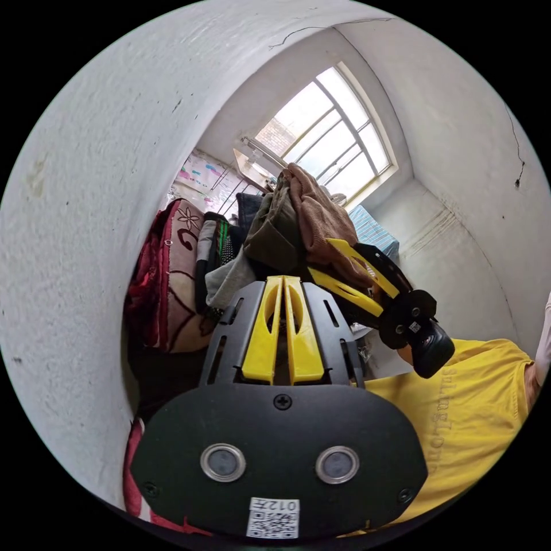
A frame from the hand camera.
<question>Estimate how far from the lens the point at <228, 255> is. (in centimeters)</question>
<answer>43</answer>
<question>How far is the point at <228, 255> from the point at <228, 196> in centimeters?</question>
<answer>113</answer>
<question>Compute the norm of the vector from the point at <406, 200> to the point at <412, 217>. (in centimeters)</question>
<answer>43</answer>
<question>What is the distance between the camera and the point at <412, 217> in centimeters?</question>
<answer>231</answer>
<question>How far apart are the point at <190, 243> and the point at <349, 211> in real space, point to point in centimeters?</question>
<answer>307</answer>
<question>Give me the range from the camera to the point at <190, 243>. (in centimeters)</question>
<answer>48</answer>
